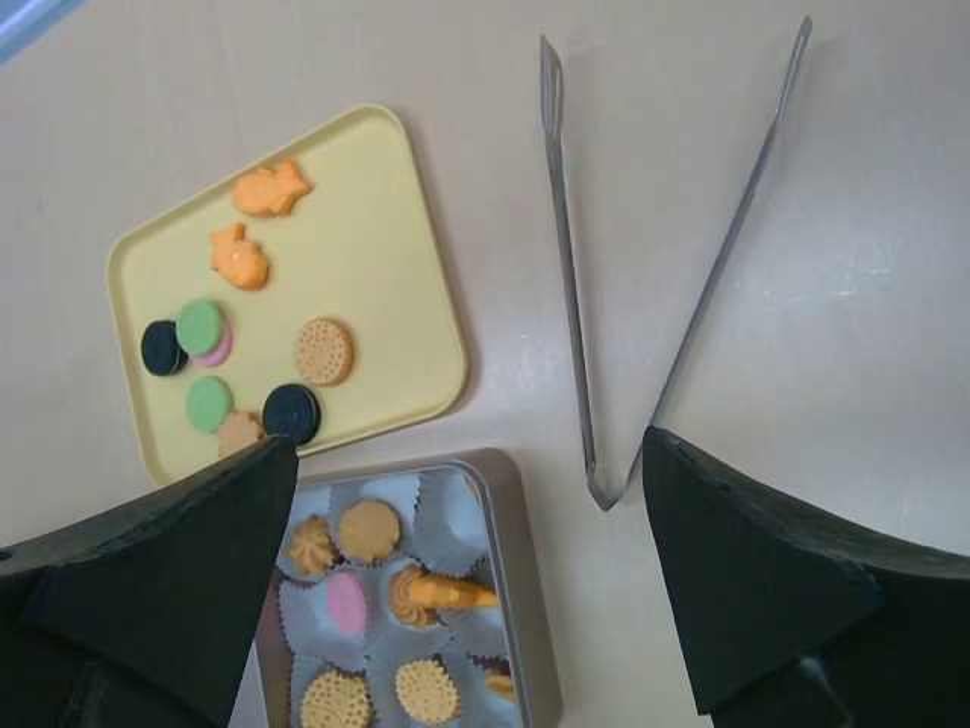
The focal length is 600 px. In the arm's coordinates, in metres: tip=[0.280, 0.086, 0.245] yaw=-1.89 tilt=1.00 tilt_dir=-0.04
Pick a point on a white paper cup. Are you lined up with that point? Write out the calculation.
White paper cup: pixel (449, 519)
Where the gripper would land if lowered straight down: (629, 422)
Offset right in the image: about -0.114 m
Offset up in the image: about -0.063 m
Image right, in the arm's axes = (cos(yaw), sin(yaw)) = (cos(-1.89), sin(-1.89)) = (-0.314, -0.949)
Image up, in the arm's axes = (-sin(yaw), cos(yaw)) = (0.949, -0.314)
Move = offset right * image right + offset up * image up = -0.114 * (-0.314, -0.949) + (-0.063) * (0.949, -0.314) = (-0.024, 0.128) m
New position = tip + move = (0.280, 0.086) + (-0.024, 0.128) = (0.256, 0.214) m
Length of the move = sqrt((-0.024)^2 + 0.128^2) = 0.130 m
Lined up (within 0.02 m)? 0.130 >= 0.02, so no
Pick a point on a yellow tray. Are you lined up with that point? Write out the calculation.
Yellow tray: pixel (352, 257)
Where the gripper would land if lowered straight down: (629, 422)
Offset right in the image: about -0.190 m
Offset up in the image: about 0.116 m
Image right, in the arm's axes = (cos(yaw), sin(yaw)) = (cos(-1.89), sin(-1.89)) = (-0.314, -0.949)
Image up, in the arm's axes = (-sin(yaw), cos(yaw)) = (0.949, -0.314)
Move = offset right * image right + offset up * image up = -0.190 * (-0.314, -0.949) + 0.116 * (0.949, -0.314) = (0.170, 0.144) m
New position = tip + move = (0.280, 0.086) + (0.170, 0.144) = (0.450, 0.230) m
Length of the move = sqrt(0.170^2 + 0.144^2) = 0.223 m
Lined up (within 0.02 m)? 0.223 >= 0.02, so no
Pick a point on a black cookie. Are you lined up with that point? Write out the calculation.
Black cookie: pixel (162, 357)
Where the gripper would land if lowered straight down: (629, 422)
Offset right in the image: about -0.363 m
Offset up in the image: about 0.051 m
Image right, in the arm's axes = (cos(yaw), sin(yaw)) = (cos(-1.89), sin(-1.89)) = (-0.314, -0.949)
Image up, in the arm's axes = (-sin(yaw), cos(yaw)) = (0.949, -0.314)
Move = offset right * image right + offset up * image up = -0.363 * (-0.314, -0.949) + 0.051 * (0.949, -0.314) = (0.162, 0.328) m
New position = tip + move = (0.280, 0.086) + (0.162, 0.328) = (0.442, 0.414) m
Length of the move = sqrt(0.162^2 + 0.328^2) = 0.366 m
Lined up (within 0.02 m)? 0.366 >= 0.02, so no
